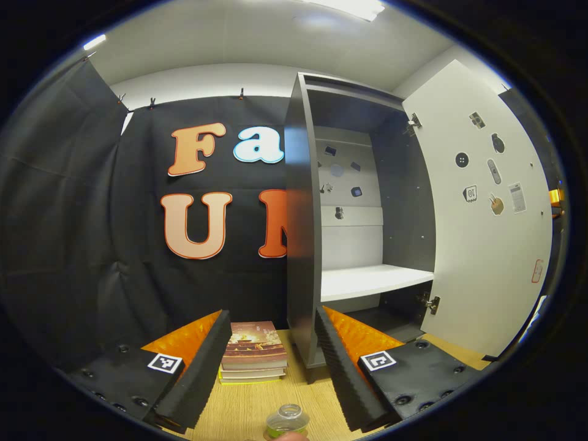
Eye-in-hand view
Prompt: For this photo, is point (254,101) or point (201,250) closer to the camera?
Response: point (201,250)

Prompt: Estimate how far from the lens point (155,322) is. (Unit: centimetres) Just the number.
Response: 63.5

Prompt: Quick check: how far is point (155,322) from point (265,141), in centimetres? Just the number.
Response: 111.2

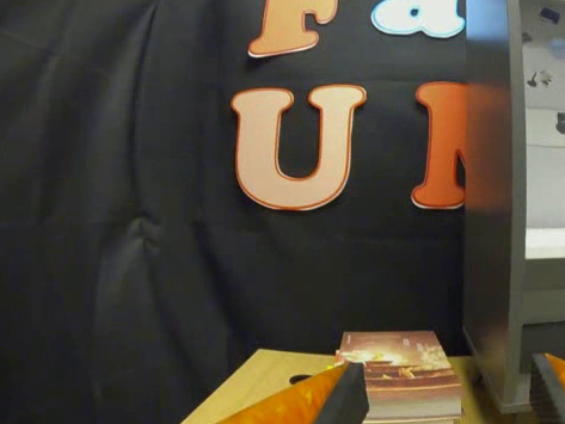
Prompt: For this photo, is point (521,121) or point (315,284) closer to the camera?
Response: point (521,121)

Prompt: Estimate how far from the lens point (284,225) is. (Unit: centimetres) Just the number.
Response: 85.8

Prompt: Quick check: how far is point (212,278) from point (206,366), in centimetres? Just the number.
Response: 27.8

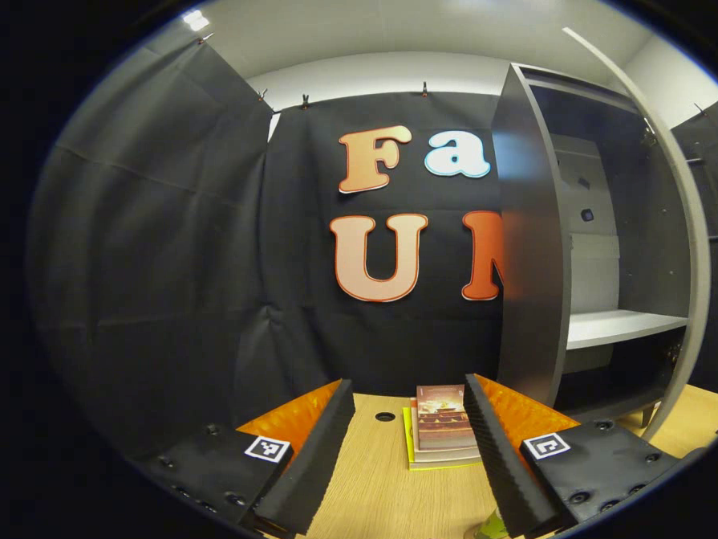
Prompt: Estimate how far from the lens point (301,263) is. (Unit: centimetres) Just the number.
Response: 90.6

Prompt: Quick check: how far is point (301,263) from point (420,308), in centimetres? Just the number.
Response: 45.1

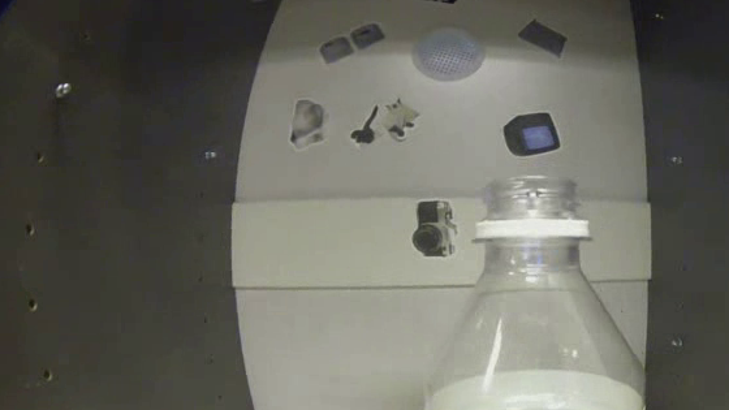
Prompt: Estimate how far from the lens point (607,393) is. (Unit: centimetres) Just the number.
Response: 7.5

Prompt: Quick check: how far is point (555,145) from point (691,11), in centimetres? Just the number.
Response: 16.2

